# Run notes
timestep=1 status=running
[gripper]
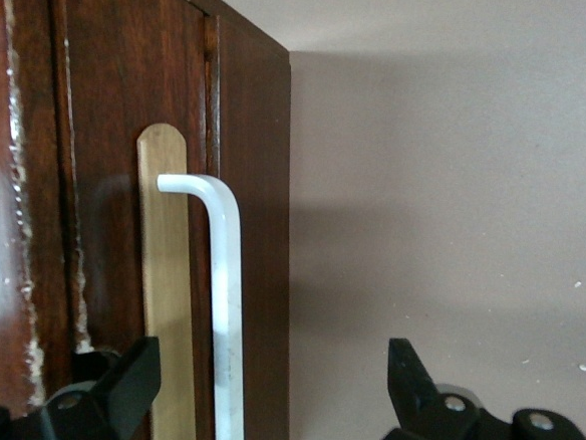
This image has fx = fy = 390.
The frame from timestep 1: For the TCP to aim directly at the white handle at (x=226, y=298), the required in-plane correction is 1.8 cm left and 2.9 cm up.
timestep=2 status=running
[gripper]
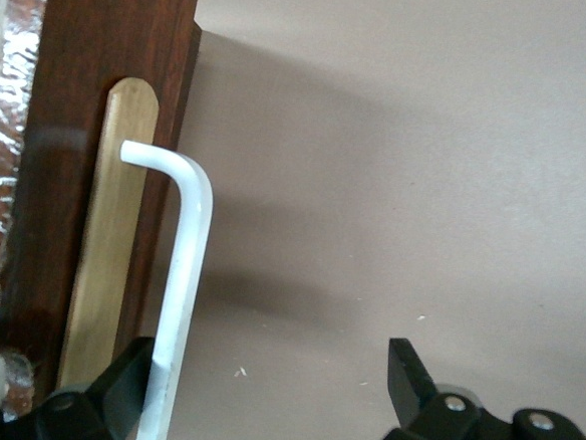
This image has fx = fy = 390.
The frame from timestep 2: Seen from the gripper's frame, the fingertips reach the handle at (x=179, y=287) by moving 3.0 cm left, 3.9 cm up and 2.9 cm back.
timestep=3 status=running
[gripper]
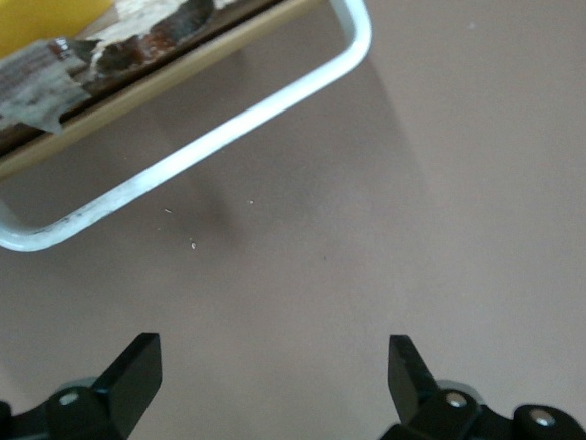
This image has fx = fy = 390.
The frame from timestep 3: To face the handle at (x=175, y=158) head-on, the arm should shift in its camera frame up.
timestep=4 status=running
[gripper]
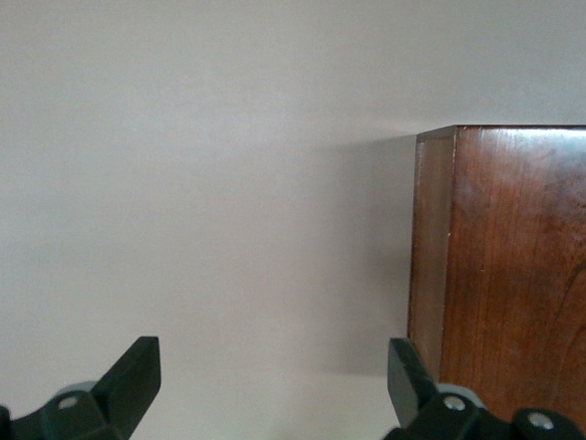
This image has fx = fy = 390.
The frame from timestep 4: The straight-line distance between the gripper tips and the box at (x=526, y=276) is 34.8 cm.
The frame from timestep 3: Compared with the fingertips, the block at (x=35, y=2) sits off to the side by 7.5 cm left.
